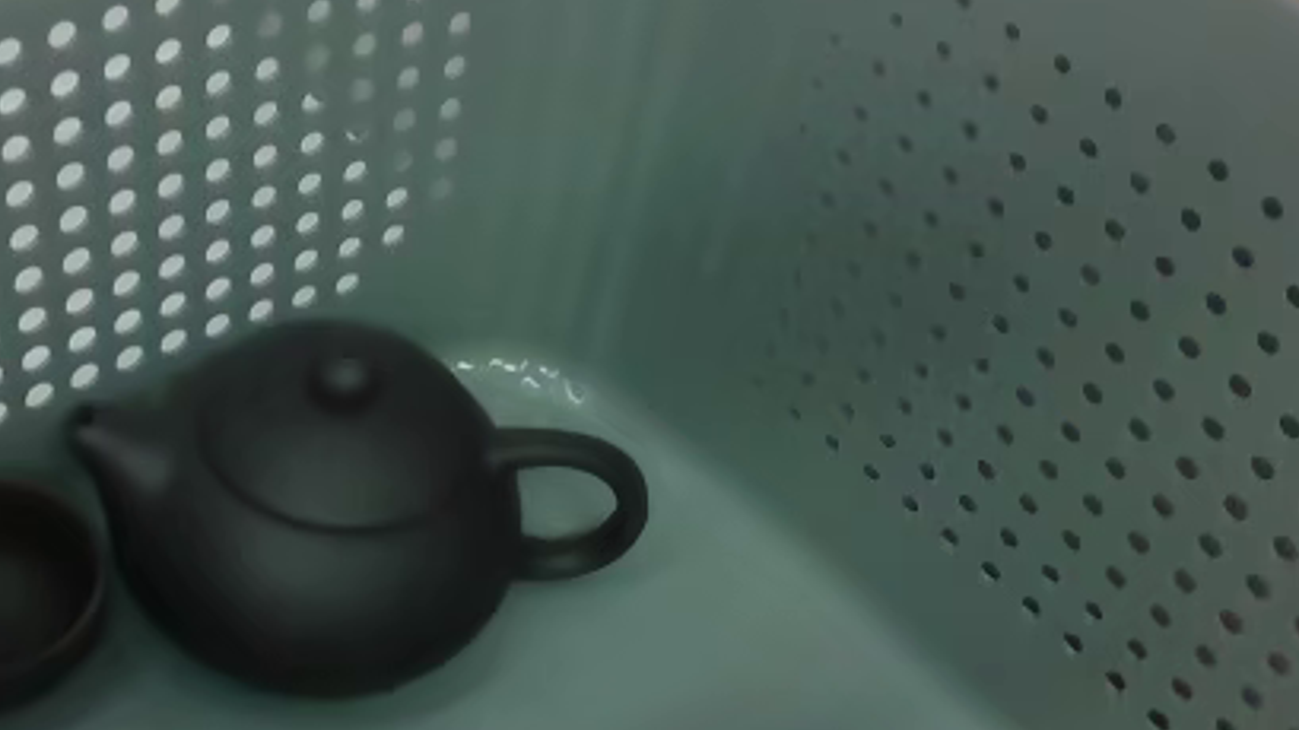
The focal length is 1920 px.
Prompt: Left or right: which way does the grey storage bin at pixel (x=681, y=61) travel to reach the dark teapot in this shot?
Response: left

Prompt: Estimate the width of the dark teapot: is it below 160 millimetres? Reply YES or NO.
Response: YES

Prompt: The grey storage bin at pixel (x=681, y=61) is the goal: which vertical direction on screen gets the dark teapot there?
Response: up

